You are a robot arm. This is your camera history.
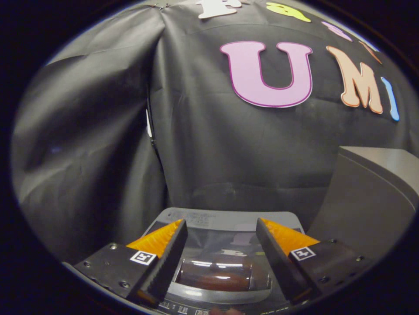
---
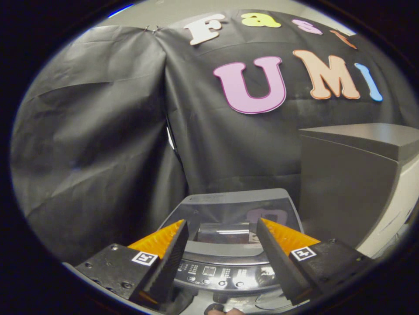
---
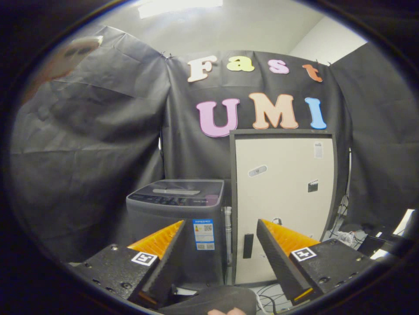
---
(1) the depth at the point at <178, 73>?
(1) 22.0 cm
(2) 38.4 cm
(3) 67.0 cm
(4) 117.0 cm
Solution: 3
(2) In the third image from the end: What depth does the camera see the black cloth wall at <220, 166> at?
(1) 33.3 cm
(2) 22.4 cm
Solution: 1
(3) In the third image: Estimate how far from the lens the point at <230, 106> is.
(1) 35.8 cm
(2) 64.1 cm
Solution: 2
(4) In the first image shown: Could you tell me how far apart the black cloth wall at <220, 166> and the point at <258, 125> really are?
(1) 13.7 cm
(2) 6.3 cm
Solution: 1
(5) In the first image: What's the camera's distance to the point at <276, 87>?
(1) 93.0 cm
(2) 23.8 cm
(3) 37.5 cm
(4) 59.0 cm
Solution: 2
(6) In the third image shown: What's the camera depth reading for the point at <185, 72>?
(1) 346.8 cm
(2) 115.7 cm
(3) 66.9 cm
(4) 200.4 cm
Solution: 3
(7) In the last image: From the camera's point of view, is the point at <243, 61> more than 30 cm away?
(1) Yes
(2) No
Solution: 1
